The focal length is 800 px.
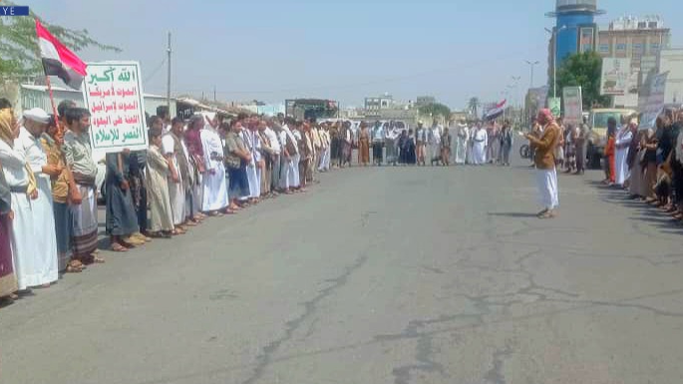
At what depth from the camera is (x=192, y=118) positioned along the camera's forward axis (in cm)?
1440

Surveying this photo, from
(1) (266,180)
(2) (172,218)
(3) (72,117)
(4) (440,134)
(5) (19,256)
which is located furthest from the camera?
(4) (440,134)

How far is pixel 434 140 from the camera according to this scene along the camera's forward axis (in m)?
33.7

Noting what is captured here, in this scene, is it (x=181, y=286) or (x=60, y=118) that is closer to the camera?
(x=181, y=286)

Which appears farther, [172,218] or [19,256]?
[172,218]

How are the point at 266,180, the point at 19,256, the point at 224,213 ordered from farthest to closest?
1. the point at 266,180
2. the point at 224,213
3. the point at 19,256

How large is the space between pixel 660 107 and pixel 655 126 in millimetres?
2285

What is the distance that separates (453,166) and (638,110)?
27.2 ft

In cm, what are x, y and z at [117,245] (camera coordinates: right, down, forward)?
(-305, 73, 1115)

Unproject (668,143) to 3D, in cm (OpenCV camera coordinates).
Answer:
(601, -90, 1437)

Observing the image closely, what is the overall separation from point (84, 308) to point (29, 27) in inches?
632

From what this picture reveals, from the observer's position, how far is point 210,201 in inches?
589

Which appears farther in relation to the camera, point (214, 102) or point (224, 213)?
point (214, 102)

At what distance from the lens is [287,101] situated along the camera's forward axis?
55.7 metres

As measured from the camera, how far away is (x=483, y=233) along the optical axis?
11.7 metres

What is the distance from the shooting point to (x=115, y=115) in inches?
433

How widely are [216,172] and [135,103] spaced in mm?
3780

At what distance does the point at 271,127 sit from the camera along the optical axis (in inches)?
753

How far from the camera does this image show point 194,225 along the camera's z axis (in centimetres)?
1357

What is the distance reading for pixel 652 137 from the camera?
1610 cm

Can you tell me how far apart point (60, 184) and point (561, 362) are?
243 inches

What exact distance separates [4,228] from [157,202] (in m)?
4.16

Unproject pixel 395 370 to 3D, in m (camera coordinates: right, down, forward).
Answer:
(0.37, 1.21, 5.44)
